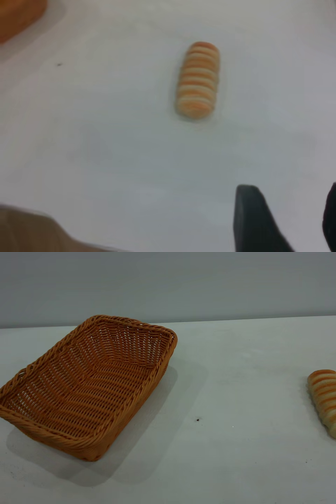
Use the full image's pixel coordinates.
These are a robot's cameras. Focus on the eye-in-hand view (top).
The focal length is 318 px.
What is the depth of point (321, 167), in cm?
47.6
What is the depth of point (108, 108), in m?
0.497
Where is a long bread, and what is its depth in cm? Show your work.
Position in the image: (198, 79)
Endpoints: (178, 78), (218, 83)
Apparent span = √((218 - 178)² + (83 - 78)²) = 40 px
True span ≈ 6.3 cm
Depth = focal length × true span / apparent span = 318 × 6.3 / 40 = 50.1 cm
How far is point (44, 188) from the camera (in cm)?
42.5
